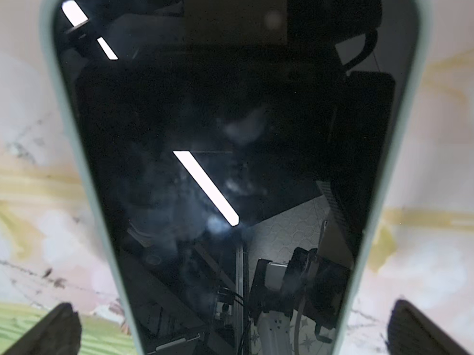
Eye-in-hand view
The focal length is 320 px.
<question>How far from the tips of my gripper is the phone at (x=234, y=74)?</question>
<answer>68 mm</answer>
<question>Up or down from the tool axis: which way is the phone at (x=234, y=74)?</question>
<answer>up</answer>
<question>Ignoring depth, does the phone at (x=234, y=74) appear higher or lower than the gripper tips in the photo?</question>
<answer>higher</answer>
